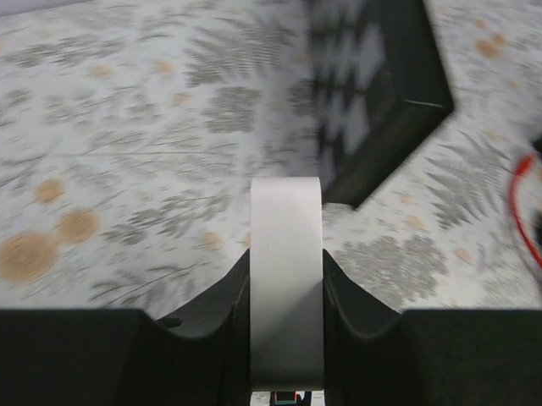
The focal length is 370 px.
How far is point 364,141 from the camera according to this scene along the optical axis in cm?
26.2

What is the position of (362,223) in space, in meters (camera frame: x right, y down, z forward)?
(0.090, 0.020, 0.350)

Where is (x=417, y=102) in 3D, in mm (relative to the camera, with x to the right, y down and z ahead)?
(89, -61, 216)

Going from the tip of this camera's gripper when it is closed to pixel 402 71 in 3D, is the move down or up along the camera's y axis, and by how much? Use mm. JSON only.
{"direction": "up", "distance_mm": 103}

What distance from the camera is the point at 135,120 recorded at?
1.146 feet

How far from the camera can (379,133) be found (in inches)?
9.60

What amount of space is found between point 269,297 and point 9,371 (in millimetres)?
82

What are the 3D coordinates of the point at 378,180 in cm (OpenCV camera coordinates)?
(9.0, -1.9, 30.1)

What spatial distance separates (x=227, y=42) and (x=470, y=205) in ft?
1.07

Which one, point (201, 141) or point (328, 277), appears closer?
point (328, 277)

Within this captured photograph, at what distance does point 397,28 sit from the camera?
24.1 cm

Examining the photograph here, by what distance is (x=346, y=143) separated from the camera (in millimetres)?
297

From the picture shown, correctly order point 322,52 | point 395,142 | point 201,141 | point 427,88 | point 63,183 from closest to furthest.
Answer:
point 427,88 < point 395,142 < point 63,183 < point 201,141 < point 322,52

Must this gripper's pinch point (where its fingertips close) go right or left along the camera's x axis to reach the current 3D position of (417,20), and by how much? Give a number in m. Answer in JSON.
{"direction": "right", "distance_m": 0.094}

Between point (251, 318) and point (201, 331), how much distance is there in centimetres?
4.2

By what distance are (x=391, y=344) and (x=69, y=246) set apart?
0.990 feet

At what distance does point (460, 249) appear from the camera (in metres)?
0.36

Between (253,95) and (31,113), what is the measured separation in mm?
204

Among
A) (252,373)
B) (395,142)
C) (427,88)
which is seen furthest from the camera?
(395,142)

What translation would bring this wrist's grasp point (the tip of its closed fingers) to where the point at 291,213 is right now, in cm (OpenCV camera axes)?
(-0.1, -1.7, -3.4)

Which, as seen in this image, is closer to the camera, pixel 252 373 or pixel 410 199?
pixel 252 373

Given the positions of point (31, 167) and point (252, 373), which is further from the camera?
point (31, 167)

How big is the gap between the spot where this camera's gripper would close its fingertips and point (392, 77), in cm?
14.4

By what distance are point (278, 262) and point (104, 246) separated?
229 millimetres

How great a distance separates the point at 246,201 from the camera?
1.103 ft

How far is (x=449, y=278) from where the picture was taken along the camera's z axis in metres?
0.34

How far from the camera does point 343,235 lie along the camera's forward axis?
13.41 inches
